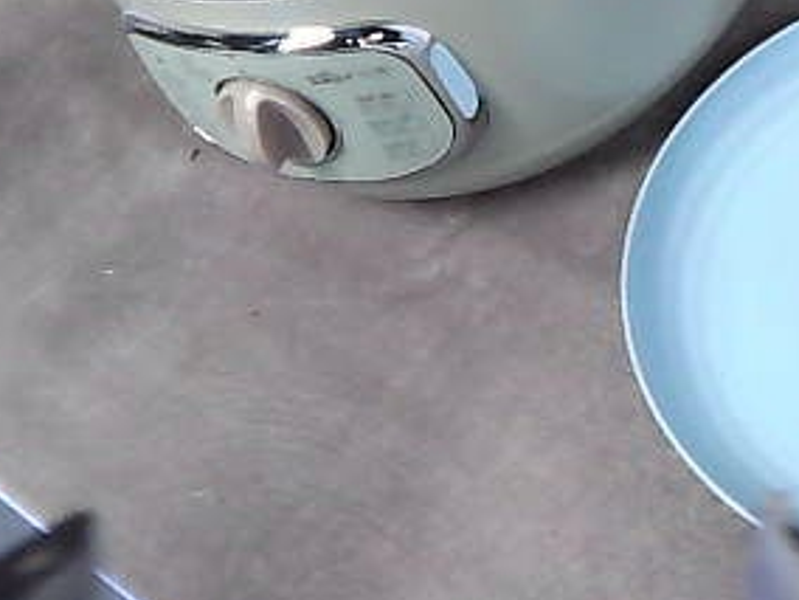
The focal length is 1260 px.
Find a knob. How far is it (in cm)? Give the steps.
Location: (277, 128)
Opposite edges: (219, 104), (331, 149)
Size in the image = sqrt((331 - 219)^2 + (149 - 104)^2) = 121 px
Physical size ≈ 3.9 cm
Distance = focal length * physical size / size in the image = 1260 * 3.9 / 121 = 40.6 cm
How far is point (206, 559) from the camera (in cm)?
44.1
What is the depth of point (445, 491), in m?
0.42
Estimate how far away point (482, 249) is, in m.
0.45
